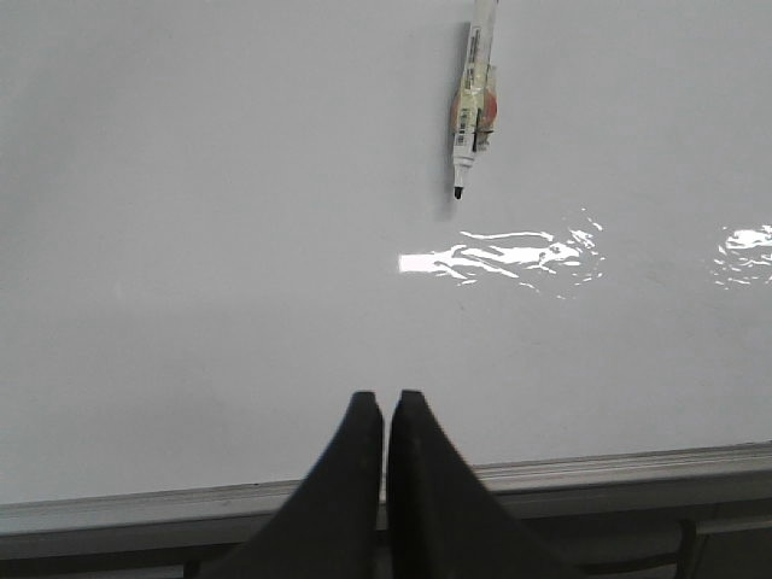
<question>How far off is the marker from the fingertips in each gripper direction in centimetres? A rough figure will do.</question>
<answer>6 right / 4 up / 29 forward</answer>
